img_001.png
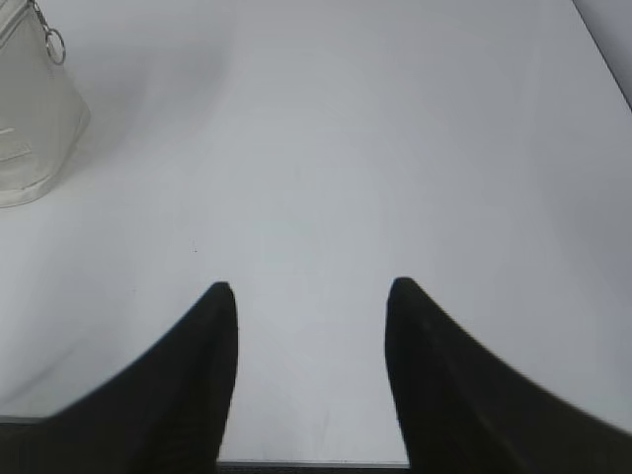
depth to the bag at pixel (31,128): 393 mm.
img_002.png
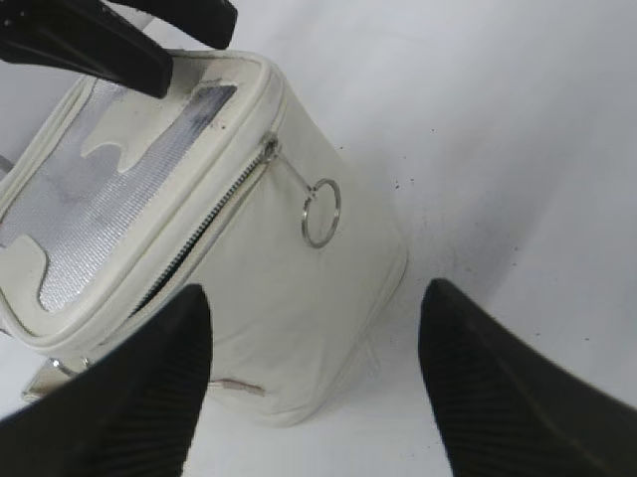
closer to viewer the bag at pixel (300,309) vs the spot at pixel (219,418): The bag at pixel (300,309).
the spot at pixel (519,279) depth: 272 mm.
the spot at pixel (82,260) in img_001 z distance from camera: 384 mm.
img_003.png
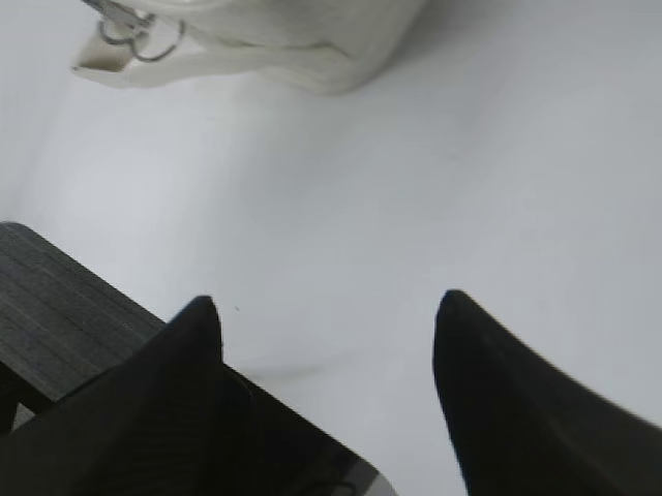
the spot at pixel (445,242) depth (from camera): 263 mm.
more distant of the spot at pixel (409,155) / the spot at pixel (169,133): The spot at pixel (169,133).
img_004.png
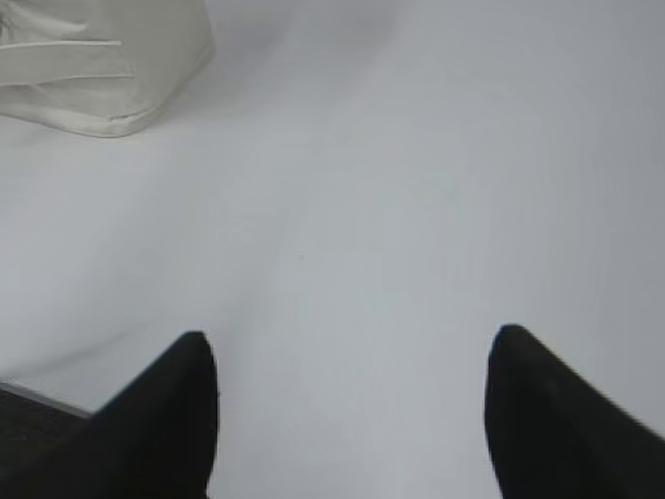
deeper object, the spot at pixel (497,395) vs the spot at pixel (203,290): The spot at pixel (203,290).
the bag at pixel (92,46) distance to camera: 401 mm.
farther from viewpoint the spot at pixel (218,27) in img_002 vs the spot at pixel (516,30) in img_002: The spot at pixel (516,30) in img_002.
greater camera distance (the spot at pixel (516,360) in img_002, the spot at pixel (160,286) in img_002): The spot at pixel (160,286) in img_002.
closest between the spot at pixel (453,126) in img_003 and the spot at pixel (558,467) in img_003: The spot at pixel (558,467) in img_003.
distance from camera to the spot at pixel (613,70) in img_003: 238 mm.
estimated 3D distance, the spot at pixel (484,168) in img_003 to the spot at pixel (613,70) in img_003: 72 mm.
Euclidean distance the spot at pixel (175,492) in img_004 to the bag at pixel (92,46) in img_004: 364 mm.
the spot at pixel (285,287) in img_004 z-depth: 381 mm.
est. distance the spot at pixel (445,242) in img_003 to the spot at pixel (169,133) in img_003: 184 mm.
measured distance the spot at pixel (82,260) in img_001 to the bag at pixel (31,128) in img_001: 115 mm.
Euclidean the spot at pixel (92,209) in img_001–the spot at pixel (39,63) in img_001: 124 mm.
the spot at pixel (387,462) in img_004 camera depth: 316 mm.
